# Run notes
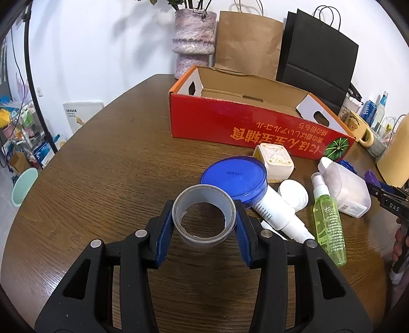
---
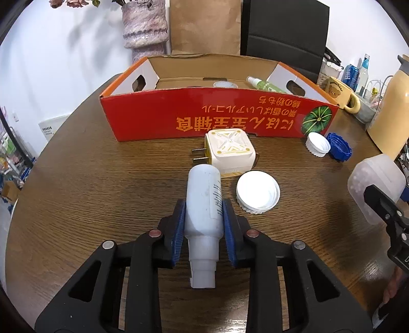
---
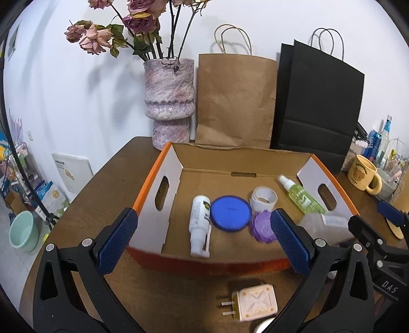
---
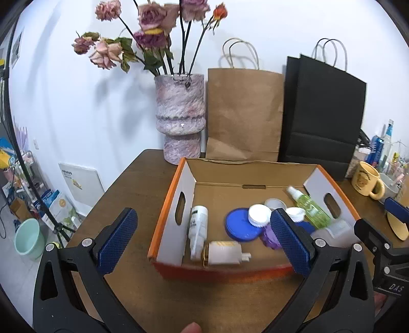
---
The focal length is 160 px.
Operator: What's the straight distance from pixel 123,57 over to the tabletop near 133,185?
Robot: roughly 296 millimetres
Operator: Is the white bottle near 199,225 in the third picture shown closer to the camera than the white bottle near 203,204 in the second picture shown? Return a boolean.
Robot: false
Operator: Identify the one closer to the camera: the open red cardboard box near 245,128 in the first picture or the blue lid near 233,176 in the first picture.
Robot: the blue lid
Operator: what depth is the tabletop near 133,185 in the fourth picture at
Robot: roughly 349 millimetres
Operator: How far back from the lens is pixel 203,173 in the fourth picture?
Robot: roughly 340 millimetres
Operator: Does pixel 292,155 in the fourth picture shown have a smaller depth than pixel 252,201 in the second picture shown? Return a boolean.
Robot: false
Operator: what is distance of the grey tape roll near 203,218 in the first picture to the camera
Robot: roughly 145 millimetres
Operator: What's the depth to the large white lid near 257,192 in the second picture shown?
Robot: roughly 129 millimetres
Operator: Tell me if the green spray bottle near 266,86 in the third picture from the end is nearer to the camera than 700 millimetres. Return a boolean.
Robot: true
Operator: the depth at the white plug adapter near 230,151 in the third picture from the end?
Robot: roughly 137 millimetres
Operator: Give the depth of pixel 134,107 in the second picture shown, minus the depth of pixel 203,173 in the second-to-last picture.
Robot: -184 millimetres
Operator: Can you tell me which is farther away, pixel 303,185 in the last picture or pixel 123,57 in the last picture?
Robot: pixel 303,185 in the last picture
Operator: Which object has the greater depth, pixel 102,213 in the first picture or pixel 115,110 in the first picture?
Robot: pixel 115,110 in the first picture
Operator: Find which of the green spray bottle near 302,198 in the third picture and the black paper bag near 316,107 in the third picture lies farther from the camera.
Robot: the black paper bag
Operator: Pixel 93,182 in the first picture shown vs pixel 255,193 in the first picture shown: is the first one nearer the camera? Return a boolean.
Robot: false
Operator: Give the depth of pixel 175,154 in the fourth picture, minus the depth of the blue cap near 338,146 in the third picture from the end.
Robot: 237 millimetres
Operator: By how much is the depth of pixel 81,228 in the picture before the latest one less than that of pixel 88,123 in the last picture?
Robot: 339 millimetres
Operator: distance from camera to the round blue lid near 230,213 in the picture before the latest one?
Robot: roughly 229 millimetres
